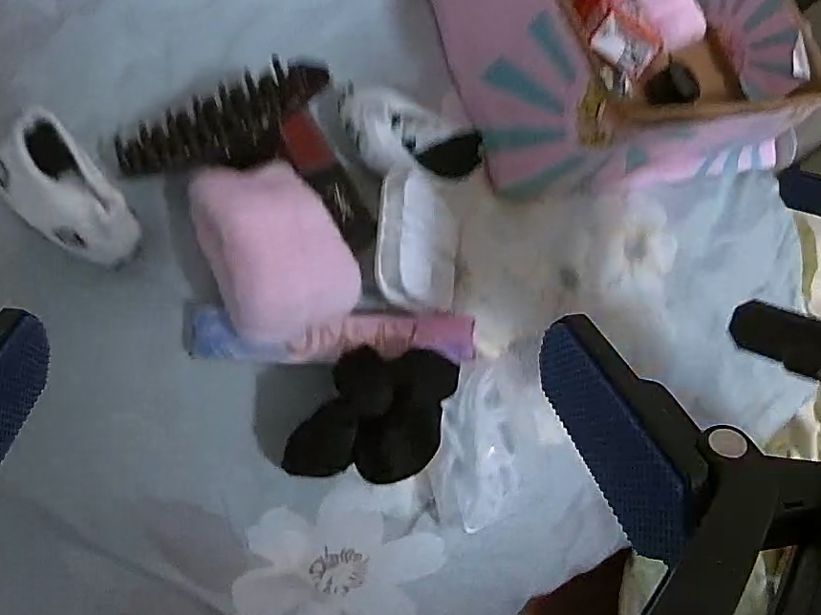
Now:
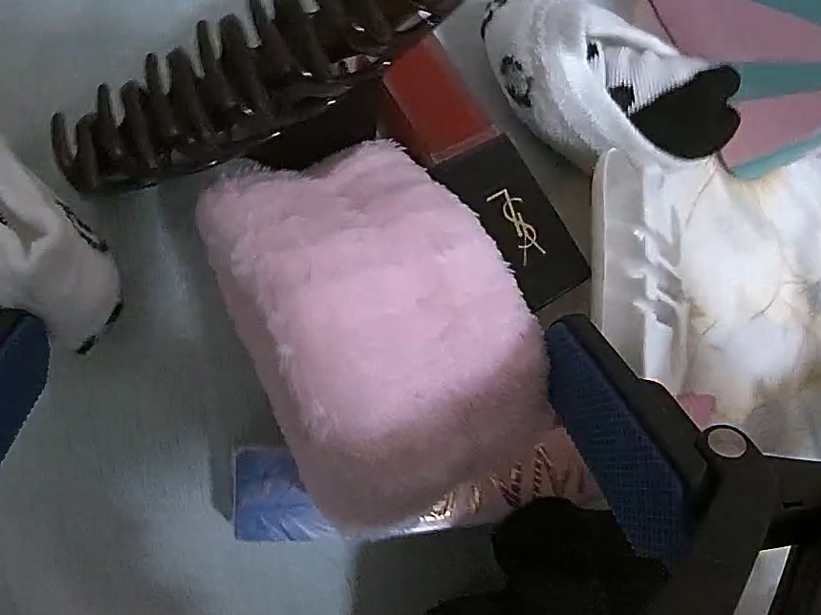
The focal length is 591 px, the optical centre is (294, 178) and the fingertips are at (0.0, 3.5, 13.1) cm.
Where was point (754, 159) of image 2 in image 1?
[510, 184]
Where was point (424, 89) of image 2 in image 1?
[300, 135]
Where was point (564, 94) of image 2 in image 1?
[375, 141]
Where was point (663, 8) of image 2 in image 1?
[464, 91]
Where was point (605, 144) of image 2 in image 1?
[394, 168]
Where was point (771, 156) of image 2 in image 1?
[522, 183]
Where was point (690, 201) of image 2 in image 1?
[463, 207]
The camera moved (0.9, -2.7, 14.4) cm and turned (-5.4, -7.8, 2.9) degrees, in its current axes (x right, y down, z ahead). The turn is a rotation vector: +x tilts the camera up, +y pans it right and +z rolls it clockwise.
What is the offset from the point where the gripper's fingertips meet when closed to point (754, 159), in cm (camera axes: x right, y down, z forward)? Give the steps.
Match in image 1: (510, 184)
Lens distortion: too large to triangulate
Depth: about 15.3 cm
Right of the camera: about 15.4 cm
Down from the camera: about -0.7 cm
Offset = (right, down, depth) - fingertips = (15.4, -0.7, 15.3) - (0.0, 3.5, 13.1) = (15.4, -4.2, 2.2) cm
Would closing now pinch that exact spot? no
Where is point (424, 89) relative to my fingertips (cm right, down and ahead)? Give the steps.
Match in image 1: (300, 135)
Lens distortion: small
Corrected for the turn = (300, 135) rotated by (5.4, 7.8, -2.9) degrees = (378, 75)
Disparity in x = 378 - 424 = -46 px
Pixels from centre = 378 - 294 = 84 px
Depth = (focal length * move right - pixels from centre * move ahead) / disparity = (591 * 0.9 - 84 * 14.4) / (-46) = (531.9 - 1209.6) / (-46) = -677.7 / (-46) = 14.7 cm
Right of the camera = (x - centre x) * depth / focal length = (424 - 294) * 14.7 / 591 = 3.2 cm
Down from the camera = (y - centre y) * depth / focal length = (89 - 178) * 14.7 / 591 = -2.2 cm
Offset = (right, down, depth) - fingertips = (3.2, -2.2, 14.7) - (0.0, 3.5, 13.1) = (3.2, -5.7, 1.6) cm
Would closing now pinch that exact spot? no
